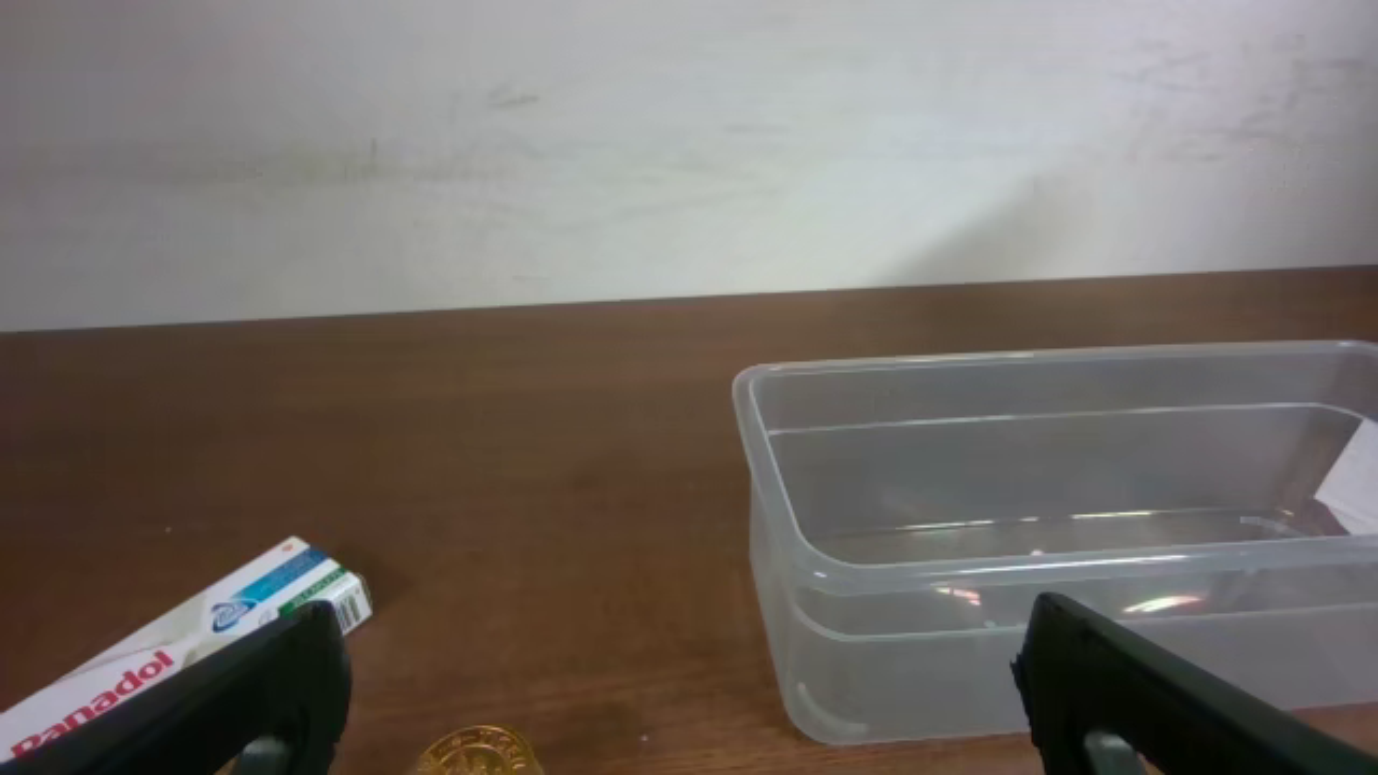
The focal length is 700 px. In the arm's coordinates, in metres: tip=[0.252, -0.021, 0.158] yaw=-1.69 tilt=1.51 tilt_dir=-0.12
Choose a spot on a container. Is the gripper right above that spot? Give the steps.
Container: pixel (1099, 474)
Spot straight below the gripper: below the image
Error right in the image ≈ 0.208 m
Error up in the image ≈ 0.222 m
Image right, in the arm's axes = (cos(yaw), sin(yaw)) = (cos(-1.69), sin(-1.69)) = (-0.119, -0.993)
Image up, in the arm's axes = (-sin(yaw), cos(yaw)) = (0.993, -0.119)
Move = error right × image right + error up × image up = 0.208 × (-0.119, -0.993) + 0.222 × (0.993, -0.119) = (0.196, -0.233) m
Target = tip + move = (0.252, -0.021) + (0.196, -0.233) = (0.448, -0.254) m
Distance to move = √(0.196² + (-0.233)²) = 0.304 m
Lined up (within 0.02 m)? 0.304 ≥ 0.02, so no
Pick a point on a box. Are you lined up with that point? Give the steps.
Box: pixel (293, 578)
Spot straight below the gripper: below the image
Error right in the image ≈ -0.172 m
Error up in the image ≈ 0.155 m
Image right, in the arm's axes = (cos(yaw), sin(yaw)) = (cos(-1.69), sin(-1.69)) = (-0.119, -0.993)
Image up, in the arm's axes = (-sin(yaw), cos(yaw)) = (0.993, -0.119)
Move = error right × image right + error up × image up = -0.172 × (-0.119, -0.993) + 0.155 × (0.993, -0.119) = (0.174, 0.152) m
Target = tip + move = (0.252, -0.021) + (0.174, 0.152) = (0.426, 0.131) m
Distance to move = √(0.174² + 0.152²) = 0.231 m
Lined up (within 0.02 m)? 0.231 ≥ 0.02, so no
